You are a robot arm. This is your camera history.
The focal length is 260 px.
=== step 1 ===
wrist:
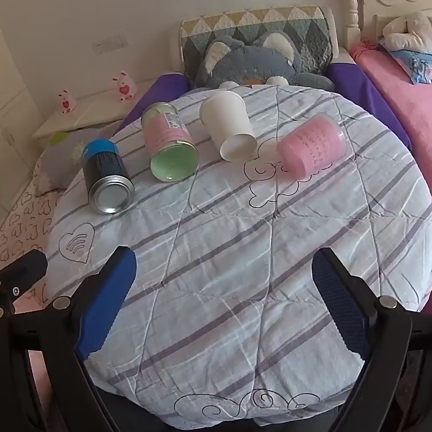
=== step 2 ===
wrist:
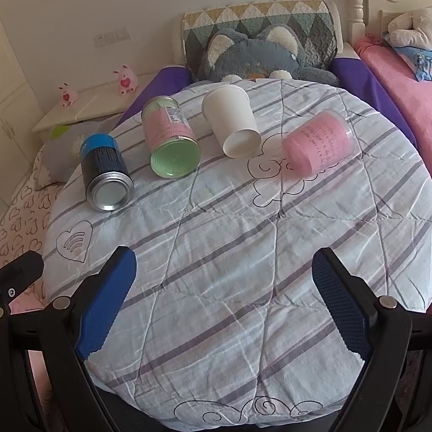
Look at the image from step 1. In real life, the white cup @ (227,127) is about 0.109 m long.
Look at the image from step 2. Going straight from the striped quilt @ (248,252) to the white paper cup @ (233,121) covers 0.168 m.
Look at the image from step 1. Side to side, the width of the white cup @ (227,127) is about 0.060 m.
